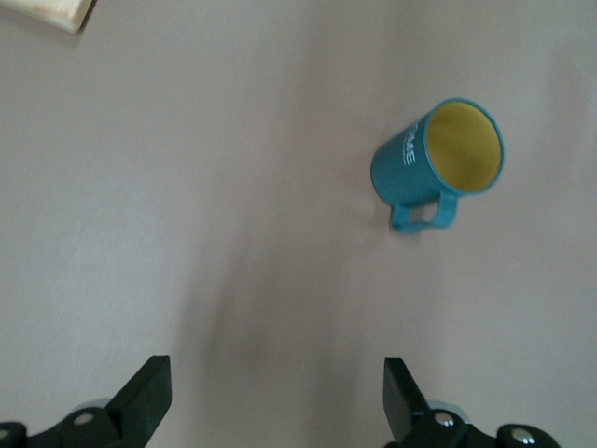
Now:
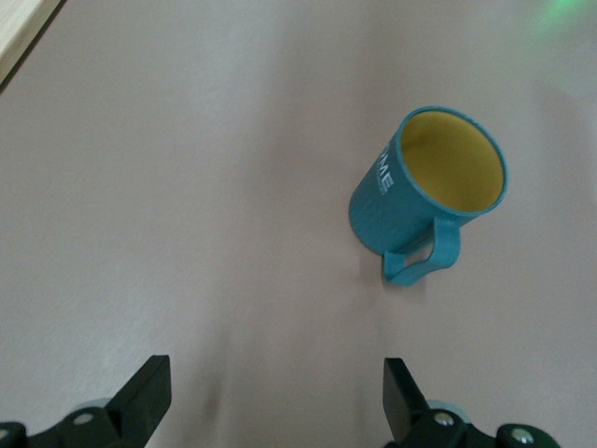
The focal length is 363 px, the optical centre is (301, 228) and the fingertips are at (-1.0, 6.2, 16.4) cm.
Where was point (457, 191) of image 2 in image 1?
[462, 169]
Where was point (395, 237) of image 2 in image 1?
[406, 197]
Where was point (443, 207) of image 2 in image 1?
[450, 187]
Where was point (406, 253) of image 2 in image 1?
[412, 208]
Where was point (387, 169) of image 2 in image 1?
[413, 148]
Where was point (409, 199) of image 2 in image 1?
[424, 175]
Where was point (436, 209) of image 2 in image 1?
[444, 187]
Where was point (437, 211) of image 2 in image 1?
[444, 188]
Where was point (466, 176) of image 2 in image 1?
[472, 156]
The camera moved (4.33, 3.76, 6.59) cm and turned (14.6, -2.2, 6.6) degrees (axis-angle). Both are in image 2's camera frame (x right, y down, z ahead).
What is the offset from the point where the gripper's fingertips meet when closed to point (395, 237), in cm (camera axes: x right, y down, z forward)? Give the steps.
Same point in image 1: (406, 197)
Lens distortion: small
With the camera's turn undone = (406, 197) rotated by (-14.6, 2.2, -6.6) degrees = (423, 277)
Parallax in y = 277 - 237 = 40 px
Pixels from centre = 277 - 228 = 49 px
Depth = (focal length × move down - pixels from centre × move ahead) / parallax = (363 × 3.76 - 49 × 6.59) / 40 = (1364.88 - 322.91) / 40 = 1041.97 / 40 = 26.0 cm
Right of the camera = (x - centre x) × depth / focal length = (395 - 301) × 26.0 / 363 = 6.7 cm
Down from the camera = (y - centre y) × depth / focal length = (237 - 228) × 26.0 / 363 = 0.6 cm
From the fingertips = (right, down, depth) - fingertips = (6.7, 0.6, 26.0) - (-1.0, 6.2, 16.4) = (7.7, -5.6, 9.6) cm
Is that point where the fingertips would close? no
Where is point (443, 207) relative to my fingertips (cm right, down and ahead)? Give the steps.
Same point in image 1: (450, 187)
Lens distortion: small
With the camera's turn undone = (450, 187) rotated by (-14.6, 2.2, -6.6) degrees = (466, 262)
Parallax in y = 262 - 207 = 55 px
Pixels from centre = 262 - 228 = 34 px
Depth = (focal length × move down - pixels from centre × move ahead) / parallax = (363 × 3.76 - 34 × 6.59) / 55 = (1364.88 - 224.06) / 55 = 1140.82 / 55 = 20.7 cm
Right of the camera = (x - centre x) × depth / focal length = (443 - 301) × 20.7 / 363 = 8.1 cm
Down from the camera = (y - centre y) × depth / focal length = (207 - 228) × 20.7 / 363 = -1.2 cm
From the fingertips = (right, down, depth) - fingertips = (8.1, -1.2, 20.7) - (-1.0, 6.2, 16.4) = (9.1, -7.4, 4.3) cm
Is that point where the fingertips would close? no
